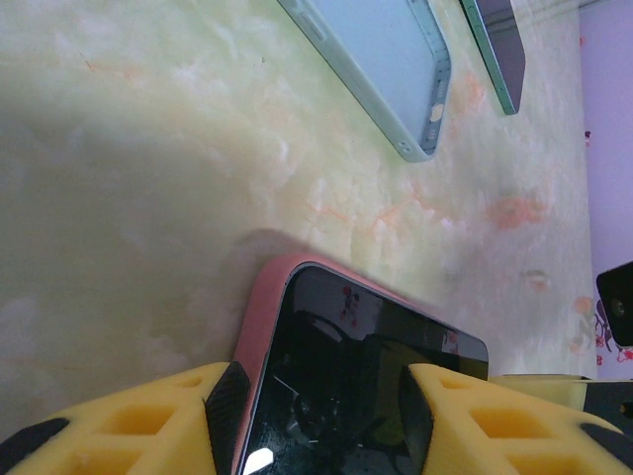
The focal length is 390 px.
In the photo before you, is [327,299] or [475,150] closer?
[327,299]

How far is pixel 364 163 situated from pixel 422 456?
0.11m

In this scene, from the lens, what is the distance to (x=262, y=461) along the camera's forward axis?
0.315 feet

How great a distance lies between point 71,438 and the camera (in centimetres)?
5.8

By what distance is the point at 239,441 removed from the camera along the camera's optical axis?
93mm

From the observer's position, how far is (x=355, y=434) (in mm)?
121

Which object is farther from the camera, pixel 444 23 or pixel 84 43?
pixel 444 23

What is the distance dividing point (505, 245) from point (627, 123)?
0.54 meters

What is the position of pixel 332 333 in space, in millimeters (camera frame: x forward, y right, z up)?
(116, 5, -29)

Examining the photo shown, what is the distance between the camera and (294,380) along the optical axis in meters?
0.10

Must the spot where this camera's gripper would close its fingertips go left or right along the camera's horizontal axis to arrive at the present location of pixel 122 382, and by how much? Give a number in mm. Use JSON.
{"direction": "left", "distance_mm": 43}

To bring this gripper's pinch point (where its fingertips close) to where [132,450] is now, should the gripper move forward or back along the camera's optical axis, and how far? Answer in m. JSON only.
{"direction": "back", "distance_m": 0.039}

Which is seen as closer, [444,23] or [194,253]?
[194,253]

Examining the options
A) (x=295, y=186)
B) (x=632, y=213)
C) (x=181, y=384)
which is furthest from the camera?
(x=632, y=213)

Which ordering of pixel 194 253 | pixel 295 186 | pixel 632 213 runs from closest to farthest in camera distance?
pixel 194 253 → pixel 295 186 → pixel 632 213

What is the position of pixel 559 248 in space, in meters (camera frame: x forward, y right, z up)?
(0.442, 0.279, -0.013)

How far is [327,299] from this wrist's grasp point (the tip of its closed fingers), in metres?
0.02

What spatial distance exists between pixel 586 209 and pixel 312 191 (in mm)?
648

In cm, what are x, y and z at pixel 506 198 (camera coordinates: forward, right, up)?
(29.9, 14.7, 3.0)

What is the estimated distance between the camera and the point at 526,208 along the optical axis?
343 mm

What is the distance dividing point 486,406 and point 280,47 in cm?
11.5

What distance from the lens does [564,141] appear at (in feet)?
1.65

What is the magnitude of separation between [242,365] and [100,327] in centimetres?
3.6

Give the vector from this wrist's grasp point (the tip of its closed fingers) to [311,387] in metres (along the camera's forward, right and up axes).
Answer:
(0.013, -0.003, -0.012)

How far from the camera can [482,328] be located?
24.7 centimetres

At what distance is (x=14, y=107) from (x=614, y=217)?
2.599 feet

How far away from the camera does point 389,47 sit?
0.564 feet
